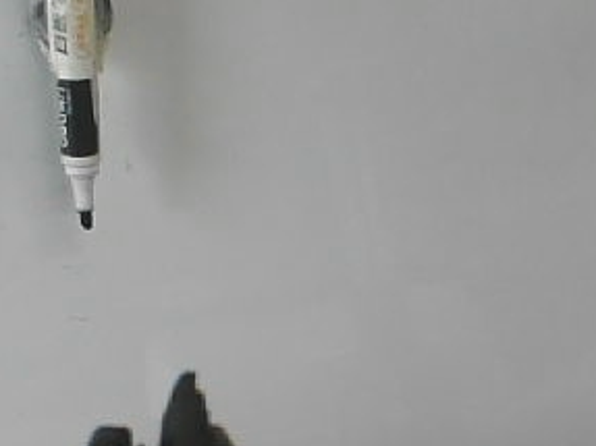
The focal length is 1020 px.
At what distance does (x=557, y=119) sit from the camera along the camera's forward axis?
44.4 centimetres

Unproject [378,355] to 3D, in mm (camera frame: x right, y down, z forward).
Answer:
(36, 60, 468)

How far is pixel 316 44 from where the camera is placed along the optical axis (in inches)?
15.88

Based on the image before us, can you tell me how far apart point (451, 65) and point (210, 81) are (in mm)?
98

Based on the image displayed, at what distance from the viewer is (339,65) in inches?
16.12

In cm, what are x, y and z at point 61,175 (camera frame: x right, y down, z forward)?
(-9.3, -1.9, 39.4)

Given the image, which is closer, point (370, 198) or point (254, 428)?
point (370, 198)

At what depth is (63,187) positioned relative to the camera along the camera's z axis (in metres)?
0.396

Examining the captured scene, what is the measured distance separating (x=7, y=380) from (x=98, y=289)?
2.26 inches

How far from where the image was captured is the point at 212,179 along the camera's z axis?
413 mm

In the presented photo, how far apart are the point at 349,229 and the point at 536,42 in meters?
0.104

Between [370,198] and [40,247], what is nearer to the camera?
[40,247]

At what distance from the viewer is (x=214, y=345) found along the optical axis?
0.444 meters

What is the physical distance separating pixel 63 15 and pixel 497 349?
254 mm

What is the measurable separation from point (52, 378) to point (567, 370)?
0.240 meters

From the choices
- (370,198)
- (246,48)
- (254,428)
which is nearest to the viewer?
(246,48)

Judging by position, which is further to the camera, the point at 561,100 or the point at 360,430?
the point at 360,430

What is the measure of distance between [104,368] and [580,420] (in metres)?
0.234

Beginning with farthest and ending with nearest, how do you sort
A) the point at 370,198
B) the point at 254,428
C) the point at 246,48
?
the point at 254,428 → the point at 370,198 → the point at 246,48

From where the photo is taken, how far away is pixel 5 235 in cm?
39.7

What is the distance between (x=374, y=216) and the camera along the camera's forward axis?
0.440m

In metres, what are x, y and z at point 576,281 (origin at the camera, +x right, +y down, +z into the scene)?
(0.123, 0.027, 0.479)

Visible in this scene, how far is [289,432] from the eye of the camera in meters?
0.473
